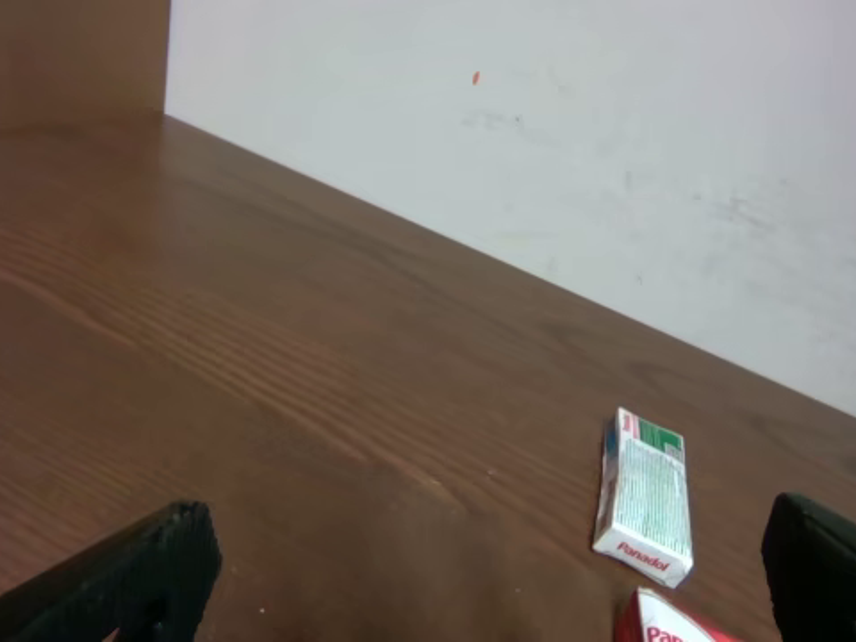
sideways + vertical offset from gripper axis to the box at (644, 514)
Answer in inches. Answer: right: 3.7 in; down: 6.6 in
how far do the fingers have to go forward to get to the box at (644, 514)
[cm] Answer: 17.3 cm
